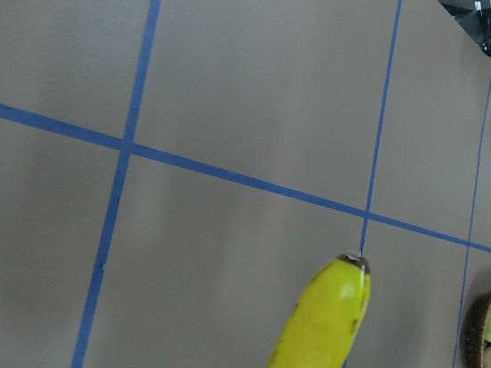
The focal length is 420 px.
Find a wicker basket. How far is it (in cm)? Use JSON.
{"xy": [480, 309], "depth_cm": 86.1}
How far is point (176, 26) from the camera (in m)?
0.384
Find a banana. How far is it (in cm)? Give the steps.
Position in the image: (312, 349)
Edges: (292, 312), (352, 341)
Size in the image = sqrt((352 - 292)^2 + (341 - 312)^2) = 67 px
Physical size ≈ 3.1 cm
Distance from the camera = focal length * physical size / size in the image = 420 * 3.1 / 67 = 19.4 cm
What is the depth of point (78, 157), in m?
0.331
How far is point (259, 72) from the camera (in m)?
0.453
